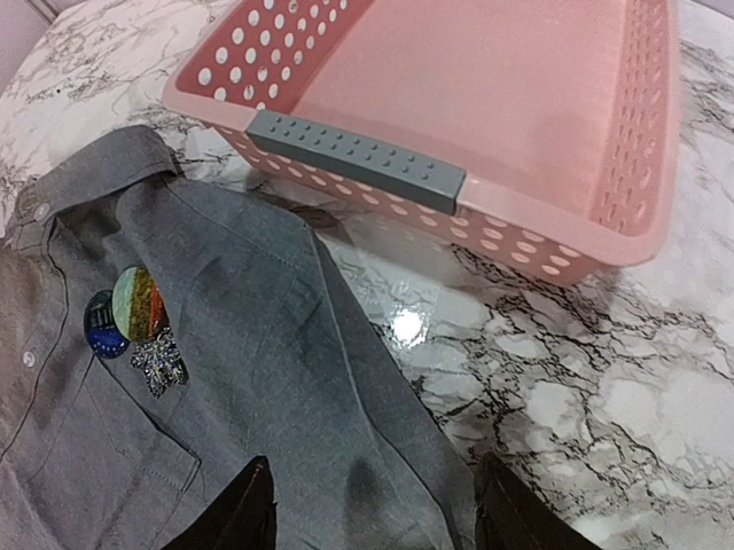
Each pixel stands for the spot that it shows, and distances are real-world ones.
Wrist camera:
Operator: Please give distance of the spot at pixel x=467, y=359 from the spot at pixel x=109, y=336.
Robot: ~214 millimeters
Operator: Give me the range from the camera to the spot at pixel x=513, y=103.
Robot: 205 millimeters.
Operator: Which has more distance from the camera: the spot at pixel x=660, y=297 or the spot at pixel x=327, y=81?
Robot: I'd go with the spot at pixel x=327, y=81.
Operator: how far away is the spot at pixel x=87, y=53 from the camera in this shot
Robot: Roughly 344 millimeters.
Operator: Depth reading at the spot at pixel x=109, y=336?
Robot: I'd say 210 millimeters.
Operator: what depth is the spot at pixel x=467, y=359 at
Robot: Looks like 175 millimeters.
